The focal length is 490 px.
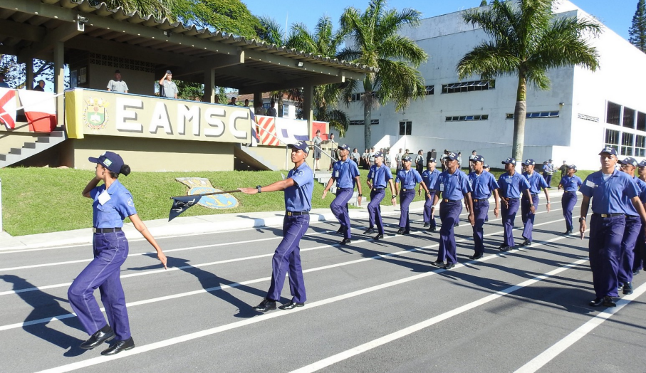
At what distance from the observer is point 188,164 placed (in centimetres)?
1753

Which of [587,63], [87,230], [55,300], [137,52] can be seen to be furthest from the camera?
[587,63]

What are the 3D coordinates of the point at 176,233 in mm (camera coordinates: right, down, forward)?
(-3404, 1104, 11367)

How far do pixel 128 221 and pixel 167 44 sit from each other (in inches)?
326

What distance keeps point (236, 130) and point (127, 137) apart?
4.08m

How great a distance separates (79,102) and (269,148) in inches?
318

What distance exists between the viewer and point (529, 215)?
1146cm

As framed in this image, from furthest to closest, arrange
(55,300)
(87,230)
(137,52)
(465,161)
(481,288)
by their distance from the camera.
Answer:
(465,161) → (137,52) → (87,230) → (481,288) → (55,300)

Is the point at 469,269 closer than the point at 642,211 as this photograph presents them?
No

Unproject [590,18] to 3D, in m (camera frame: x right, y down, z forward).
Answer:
(18.83, -11.82, 34.38)

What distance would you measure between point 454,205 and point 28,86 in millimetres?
16313

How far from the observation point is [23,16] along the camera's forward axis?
48.5 ft

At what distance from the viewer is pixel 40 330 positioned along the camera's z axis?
5.12m

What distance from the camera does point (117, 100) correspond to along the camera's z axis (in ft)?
49.2

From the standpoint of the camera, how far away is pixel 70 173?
13438 mm

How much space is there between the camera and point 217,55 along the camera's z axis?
736 inches

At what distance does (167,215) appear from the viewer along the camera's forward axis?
42.7 ft

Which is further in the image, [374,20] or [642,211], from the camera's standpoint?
[374,20]

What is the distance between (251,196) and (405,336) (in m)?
11.6

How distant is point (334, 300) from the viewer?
652 centimetres

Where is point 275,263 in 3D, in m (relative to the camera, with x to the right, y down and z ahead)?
(-0.57, 0.93, 5.90)

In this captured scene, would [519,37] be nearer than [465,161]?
Yes

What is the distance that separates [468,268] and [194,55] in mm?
14802
